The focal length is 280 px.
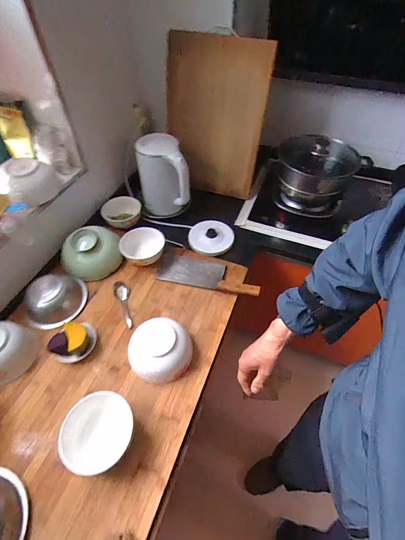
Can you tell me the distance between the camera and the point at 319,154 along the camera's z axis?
0.931 meters

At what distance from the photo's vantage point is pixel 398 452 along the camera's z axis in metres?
0.239

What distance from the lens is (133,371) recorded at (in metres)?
0.646

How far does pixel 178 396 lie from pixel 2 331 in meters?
0.412

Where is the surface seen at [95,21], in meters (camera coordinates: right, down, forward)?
(-0.341, -0.791, 0.907)

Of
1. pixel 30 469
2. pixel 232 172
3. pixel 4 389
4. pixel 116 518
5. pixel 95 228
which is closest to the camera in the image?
pixel 116 518

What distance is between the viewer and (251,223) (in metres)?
0.966

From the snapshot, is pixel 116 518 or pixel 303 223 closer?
pixel 116 518

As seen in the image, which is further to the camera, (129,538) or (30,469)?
(30,469)

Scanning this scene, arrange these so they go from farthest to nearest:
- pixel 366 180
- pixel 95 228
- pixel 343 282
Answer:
1. pixel 366 180
2. pixel 95 228
3. pixel 343 282

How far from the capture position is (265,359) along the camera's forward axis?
0.546 m

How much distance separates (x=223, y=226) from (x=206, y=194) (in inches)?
7.48

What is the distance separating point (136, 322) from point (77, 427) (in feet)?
0.865

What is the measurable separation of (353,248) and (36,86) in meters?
0.838

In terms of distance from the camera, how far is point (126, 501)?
50.5 cm

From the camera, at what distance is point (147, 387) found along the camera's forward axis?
628mm

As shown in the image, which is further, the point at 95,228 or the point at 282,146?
the point at 282,146

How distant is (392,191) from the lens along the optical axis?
1.029 m

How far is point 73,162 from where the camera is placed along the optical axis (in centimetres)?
85.4

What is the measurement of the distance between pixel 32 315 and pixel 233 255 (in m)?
0.604

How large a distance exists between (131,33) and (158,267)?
73.5 cm

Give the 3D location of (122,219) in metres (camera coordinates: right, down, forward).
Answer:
(-0.263, -0.166, 0.938)

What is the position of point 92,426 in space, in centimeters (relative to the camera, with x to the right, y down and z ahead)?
(-20.1, 28.6, 52.1)
